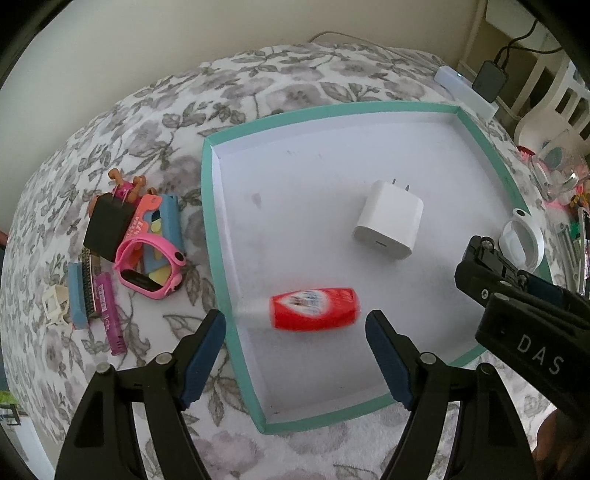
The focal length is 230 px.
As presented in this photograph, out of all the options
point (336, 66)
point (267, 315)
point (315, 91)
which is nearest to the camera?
point (267, 315)

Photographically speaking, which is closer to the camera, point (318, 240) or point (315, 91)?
point (318, 240)

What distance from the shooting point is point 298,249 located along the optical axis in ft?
0.534

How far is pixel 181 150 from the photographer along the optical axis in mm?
206

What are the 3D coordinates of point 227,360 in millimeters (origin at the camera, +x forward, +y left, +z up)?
(145, 48, -76)

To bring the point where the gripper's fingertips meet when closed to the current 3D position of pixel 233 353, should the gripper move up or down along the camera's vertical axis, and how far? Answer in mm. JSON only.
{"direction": "down", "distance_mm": 24}

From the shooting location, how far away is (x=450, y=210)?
16.4 cm

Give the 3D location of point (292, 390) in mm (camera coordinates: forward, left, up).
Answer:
(135, 1, -93)

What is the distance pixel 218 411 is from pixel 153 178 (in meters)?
0.228

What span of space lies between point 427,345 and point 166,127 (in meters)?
0.357

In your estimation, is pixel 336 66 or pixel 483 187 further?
pixel 336 66

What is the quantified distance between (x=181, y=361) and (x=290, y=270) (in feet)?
0.333

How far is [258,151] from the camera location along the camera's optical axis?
7.54 inches

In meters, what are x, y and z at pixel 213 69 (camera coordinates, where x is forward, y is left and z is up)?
(0.265, 0.133, 0.304)

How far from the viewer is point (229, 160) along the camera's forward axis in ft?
0.627

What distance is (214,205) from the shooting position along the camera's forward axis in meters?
0.156

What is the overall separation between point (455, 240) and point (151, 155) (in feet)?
1.073

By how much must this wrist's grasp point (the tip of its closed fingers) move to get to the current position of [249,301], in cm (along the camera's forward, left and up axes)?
(1.4, 2.9, 0.4)

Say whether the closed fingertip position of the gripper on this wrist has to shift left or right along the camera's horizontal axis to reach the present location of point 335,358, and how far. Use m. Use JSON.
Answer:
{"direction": "right", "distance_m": 0.028}

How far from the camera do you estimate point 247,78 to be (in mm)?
242

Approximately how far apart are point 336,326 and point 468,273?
3.48 inches

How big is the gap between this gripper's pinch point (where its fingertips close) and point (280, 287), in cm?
2.9

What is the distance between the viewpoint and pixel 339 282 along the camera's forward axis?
0.154 m

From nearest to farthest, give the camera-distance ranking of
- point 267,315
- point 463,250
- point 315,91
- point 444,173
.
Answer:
point 267,315, point 463,250, point 444,173, point 315,91

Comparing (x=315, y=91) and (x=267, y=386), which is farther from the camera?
(x=315, y=91)

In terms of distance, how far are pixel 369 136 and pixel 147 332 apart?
26.9 centimetres

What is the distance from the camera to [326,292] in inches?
5.15
